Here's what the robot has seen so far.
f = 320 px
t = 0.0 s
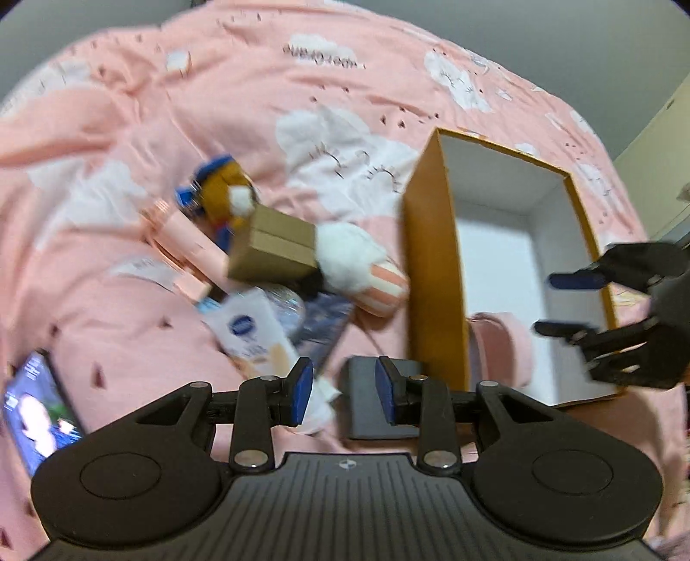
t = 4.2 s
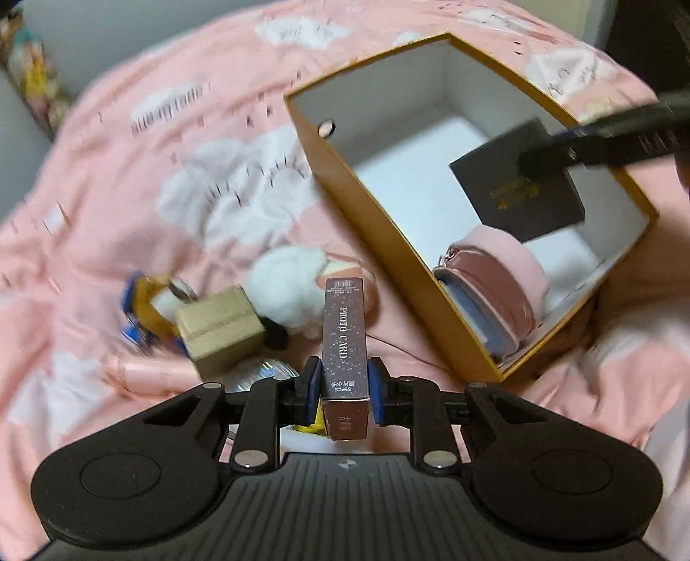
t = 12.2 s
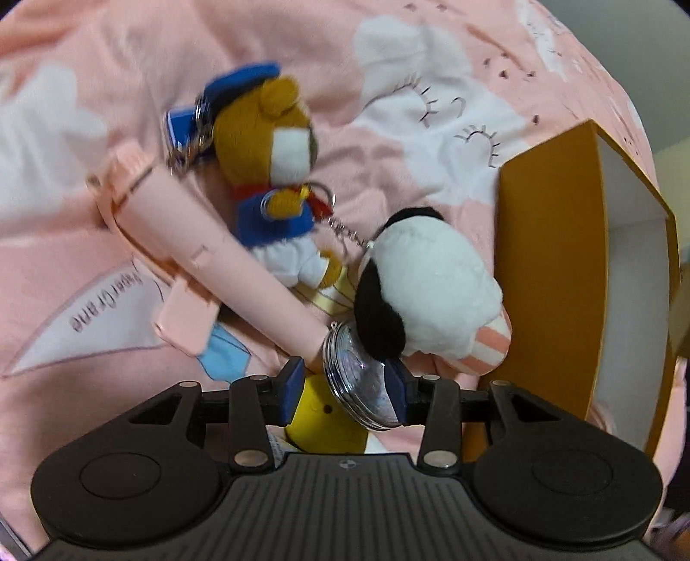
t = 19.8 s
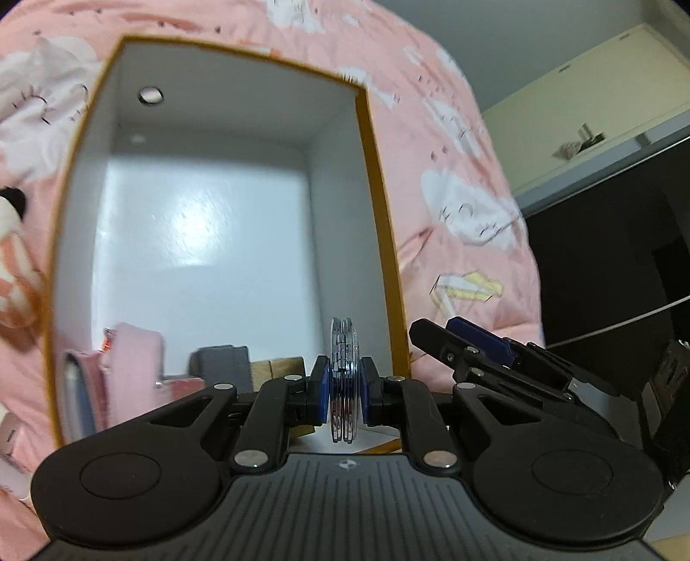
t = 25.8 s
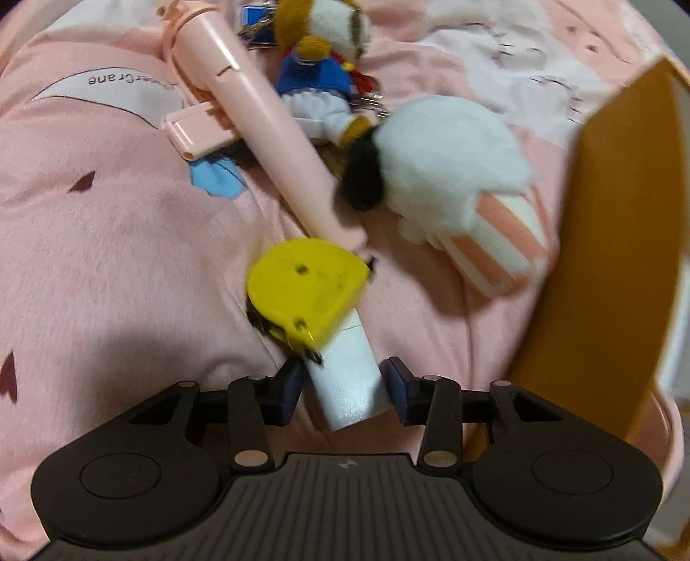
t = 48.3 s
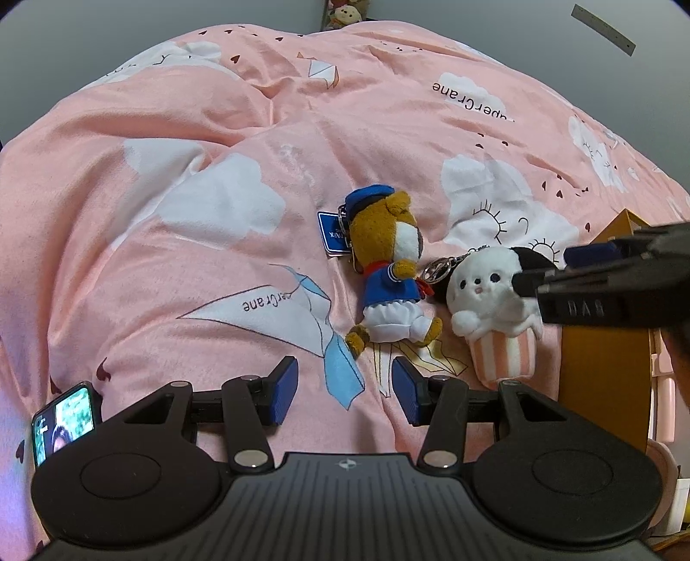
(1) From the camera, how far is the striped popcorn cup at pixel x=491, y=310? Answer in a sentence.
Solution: Judging by eye, the striped popcorn cup at pixel x=491, y=310 is 0.222 m from the camera.
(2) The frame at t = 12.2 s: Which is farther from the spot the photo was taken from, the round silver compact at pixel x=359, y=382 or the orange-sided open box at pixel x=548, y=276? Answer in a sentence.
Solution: Checking the round silver compact at pixel x=359, y=382 against the orange-sided open box at pixel x=548, y=276, the farther from the camera turns out to be the orange-sided open box.
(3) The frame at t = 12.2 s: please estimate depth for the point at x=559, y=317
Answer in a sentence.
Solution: The estimated depth of the point at x=559, y=317 from the camera is 0.186 m.
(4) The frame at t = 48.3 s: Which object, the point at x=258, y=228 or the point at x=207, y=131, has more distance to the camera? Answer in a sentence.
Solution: Between the point at x=258, y=228 and the point at x=207, y=131, the greater distance from the camera belongs to the point at x=207, y=131.
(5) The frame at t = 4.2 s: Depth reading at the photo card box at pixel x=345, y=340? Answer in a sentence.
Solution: The photo card box at pixel x=345, y=340 is at a depth of 0.151 m.
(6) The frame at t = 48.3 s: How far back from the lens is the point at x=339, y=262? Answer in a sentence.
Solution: The point at x=339, y=262 sits 0.273 m from the camera.
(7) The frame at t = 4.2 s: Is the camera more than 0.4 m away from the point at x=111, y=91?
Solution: Yep.
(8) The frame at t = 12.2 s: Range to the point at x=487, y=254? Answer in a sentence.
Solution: The camera sees the point at x=487, y=254 at a depth of 0.246 m.
